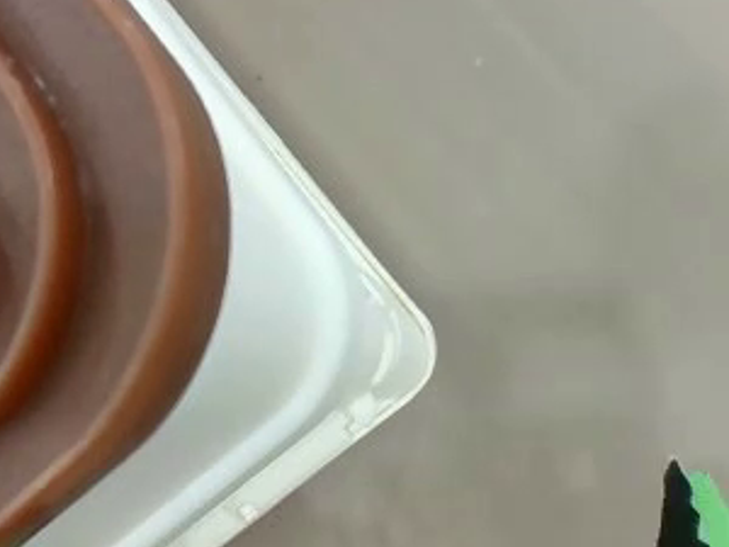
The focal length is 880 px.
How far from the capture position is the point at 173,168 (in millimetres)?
81

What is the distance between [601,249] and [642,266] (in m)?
0.013

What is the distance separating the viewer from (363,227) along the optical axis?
0.249 m

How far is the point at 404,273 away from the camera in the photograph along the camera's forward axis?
0.807 feet

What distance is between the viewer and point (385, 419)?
0.235 m

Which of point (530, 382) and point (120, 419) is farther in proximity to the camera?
point (530, 382)

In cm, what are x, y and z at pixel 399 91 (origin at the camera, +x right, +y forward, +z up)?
(1.0, 25.3, 5.3)

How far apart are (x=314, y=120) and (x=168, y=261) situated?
0.589 feet

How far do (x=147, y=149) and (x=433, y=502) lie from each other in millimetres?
178

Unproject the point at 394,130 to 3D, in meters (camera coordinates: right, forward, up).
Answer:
(0.009, 0.252, 0.041)

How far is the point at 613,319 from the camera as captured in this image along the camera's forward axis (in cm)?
23.7

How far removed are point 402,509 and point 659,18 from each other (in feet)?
0.528

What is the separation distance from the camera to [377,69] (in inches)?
10.03

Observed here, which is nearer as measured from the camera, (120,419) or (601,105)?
(120,419)

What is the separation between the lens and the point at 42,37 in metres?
0.089

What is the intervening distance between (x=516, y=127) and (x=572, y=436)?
8.8 centimetres

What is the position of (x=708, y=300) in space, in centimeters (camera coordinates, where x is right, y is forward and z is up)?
(9.6, 23.4, -0.7)

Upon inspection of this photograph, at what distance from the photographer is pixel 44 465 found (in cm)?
8.3

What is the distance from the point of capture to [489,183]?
24.7 cm

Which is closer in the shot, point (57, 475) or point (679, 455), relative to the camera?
point (57, 475)

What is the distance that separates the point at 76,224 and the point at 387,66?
181 mm
